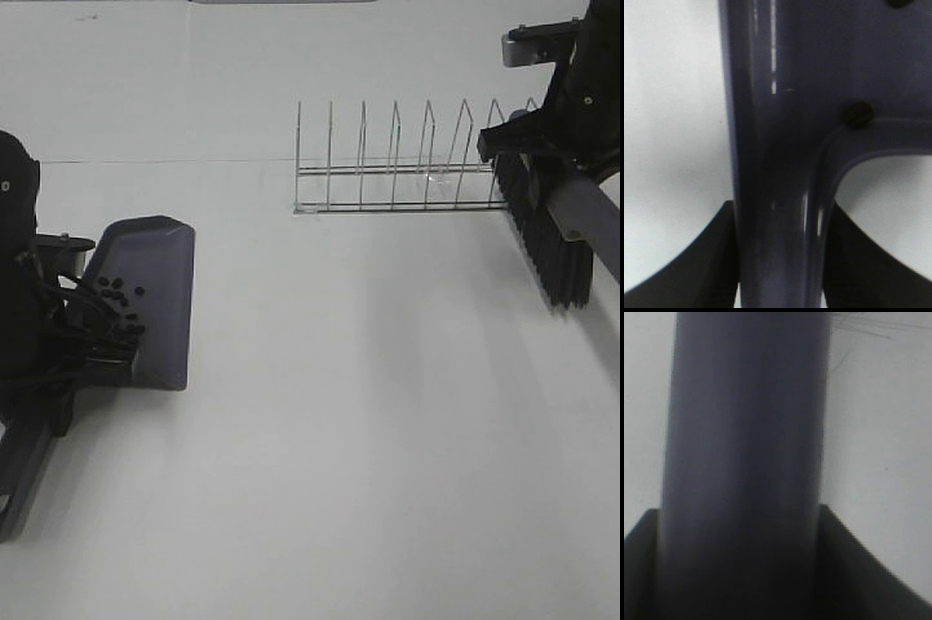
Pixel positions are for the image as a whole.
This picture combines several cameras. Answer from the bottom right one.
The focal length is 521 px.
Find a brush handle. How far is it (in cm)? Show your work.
Pixel: (749, 386)
Endpoints: (669, 420), (821, 432)
Span in the image = √((821 − 669)² + (432 − 420)²) = 152 px
Actual span ≈ 2.9 cm
Distance = focal length × actual span / span in the image = 521 × 2.9 / 152 = 9.9 cm
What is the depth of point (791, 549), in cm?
9.4
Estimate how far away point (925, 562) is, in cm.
22.9
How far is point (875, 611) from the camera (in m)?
0.076
